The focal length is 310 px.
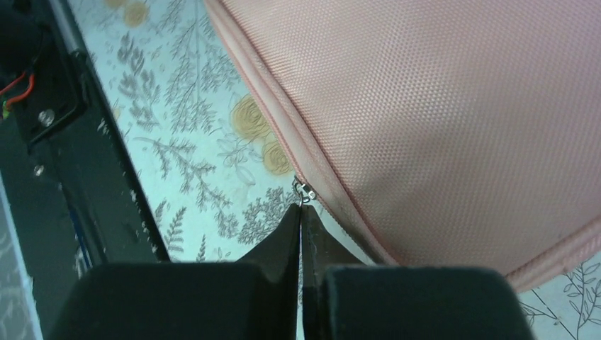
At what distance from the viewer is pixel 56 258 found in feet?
0.85

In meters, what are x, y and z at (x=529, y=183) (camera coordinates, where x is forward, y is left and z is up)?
(0.097, -0.073, -0.003)

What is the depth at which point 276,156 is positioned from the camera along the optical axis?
231mm

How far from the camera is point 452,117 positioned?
0.337 ft

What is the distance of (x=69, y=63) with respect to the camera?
0.982 ft

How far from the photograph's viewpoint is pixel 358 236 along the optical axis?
0.366ft

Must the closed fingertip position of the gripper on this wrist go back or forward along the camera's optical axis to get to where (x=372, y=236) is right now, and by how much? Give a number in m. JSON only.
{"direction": "back", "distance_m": 0.039}

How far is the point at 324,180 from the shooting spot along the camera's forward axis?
119mm

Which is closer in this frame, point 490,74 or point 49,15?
point 490,74

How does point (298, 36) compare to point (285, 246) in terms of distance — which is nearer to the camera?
point (285, 246)

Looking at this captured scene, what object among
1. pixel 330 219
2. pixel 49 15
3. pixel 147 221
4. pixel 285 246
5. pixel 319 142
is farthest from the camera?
pixel 49 15

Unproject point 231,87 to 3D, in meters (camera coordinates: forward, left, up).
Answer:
(0.252, 0.059, 0.071)

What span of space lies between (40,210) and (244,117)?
0.21 meters

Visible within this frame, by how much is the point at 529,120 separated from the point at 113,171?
29.2 centimetres

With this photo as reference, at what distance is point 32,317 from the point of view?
253mm

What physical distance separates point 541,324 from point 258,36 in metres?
0.22

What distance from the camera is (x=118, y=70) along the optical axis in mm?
287

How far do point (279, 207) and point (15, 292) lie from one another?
24.7cm

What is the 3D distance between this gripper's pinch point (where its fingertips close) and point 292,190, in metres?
0.07

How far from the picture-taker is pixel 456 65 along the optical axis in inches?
4.11

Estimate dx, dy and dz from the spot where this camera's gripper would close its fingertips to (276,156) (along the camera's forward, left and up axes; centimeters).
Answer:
(8.1, 2.0, 3.1)

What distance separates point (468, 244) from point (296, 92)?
84mm

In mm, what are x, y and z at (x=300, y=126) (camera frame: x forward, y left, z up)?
(123, 1, 19)

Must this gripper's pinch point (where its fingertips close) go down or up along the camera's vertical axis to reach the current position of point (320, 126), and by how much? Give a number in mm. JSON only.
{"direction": "up", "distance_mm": 37}

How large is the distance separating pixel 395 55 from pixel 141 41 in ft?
0.88

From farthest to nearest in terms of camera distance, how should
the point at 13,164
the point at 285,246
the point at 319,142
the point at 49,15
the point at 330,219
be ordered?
the point at 49,15 → the point at 13,164 → the point at 330,219 → the point at 319,142 → the point at 285,246

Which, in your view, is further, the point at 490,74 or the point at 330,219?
the point at 330,219
